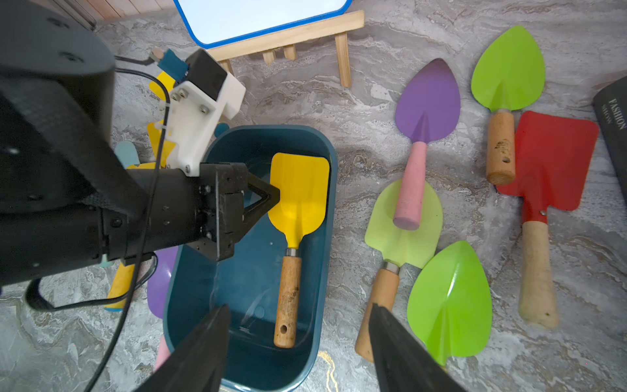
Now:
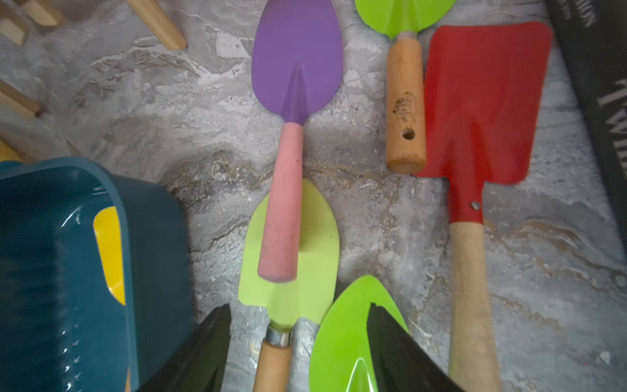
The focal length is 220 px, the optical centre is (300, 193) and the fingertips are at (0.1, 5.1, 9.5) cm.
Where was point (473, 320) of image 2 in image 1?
[539, 272]
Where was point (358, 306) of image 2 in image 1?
[453, 258]
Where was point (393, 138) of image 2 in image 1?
[494, 161]
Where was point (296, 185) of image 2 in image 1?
[423, 176]
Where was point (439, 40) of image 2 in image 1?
[525, 118]
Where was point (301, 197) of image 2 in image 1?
[424, 185]
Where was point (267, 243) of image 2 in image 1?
[405, 201]
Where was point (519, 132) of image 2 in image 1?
[574, 181]
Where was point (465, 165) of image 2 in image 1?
[536, 191]
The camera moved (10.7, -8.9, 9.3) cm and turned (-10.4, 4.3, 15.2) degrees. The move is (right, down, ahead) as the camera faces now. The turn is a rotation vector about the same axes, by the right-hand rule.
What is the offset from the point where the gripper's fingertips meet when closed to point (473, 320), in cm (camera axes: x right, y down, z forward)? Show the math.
Match in image 1: (539, 272)
Lens distortion: small
Without the rotation = (539, 272) rotated by (10.4, -4.3, -15.2) degrees = (507, 169)
Shift in y = 169 - 320 = -151 px
Pixels from centre = 169 - 193 = -24 px
Depth = (focal length × move down - pixels from centre × move ahead) / shift = (220 × (-8.9) - (-24) × 9.3) / (-151) = (-1958 - (-223.2)) / (-151) = -1734.8 / (-151) = 11.5 cm
Right of the camera ≈ 9.1 cm
Down from the camera ≈ 6.3 cm
From the fingertips = (right, down, depth) - fingertips = (9.1, 6.3, 11.5) - (0.1, 5.1, 9.5) = (9.0, 1.2, 2.0) cm
Would closing now pinch that exact spot? no
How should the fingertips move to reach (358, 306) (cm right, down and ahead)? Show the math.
Match in image 1: (453, 258)
Lens distortion: small
Without the rotation = (453, 258) rotated by (10.4, -4.3, -15.2) degrees = (433, 178)
Shift in y = 178 - 306 = -128 px
Pixels from centre = 178 - 193 = -15 px
Depth = (focal length × move down - pixels from centre × move ahead) / shift = (220 × (-8.9) - (-15) × 9.3) / (-128) = (-1958 - (-139.5)) / (-128) = -1818.5 / (-128) = 14.2 cm
Right of the camera ≈ 3.7 cm
Down from the camera ≈ 6.8 cm
From the fingertips = (right, down, depth) - fingertips = (3.7, 6.8, 14.2) - (0.1, 5.1, 9.5) = (3.6, 1.7, 4.7) cm
Would closing now pinch that exact spot? no
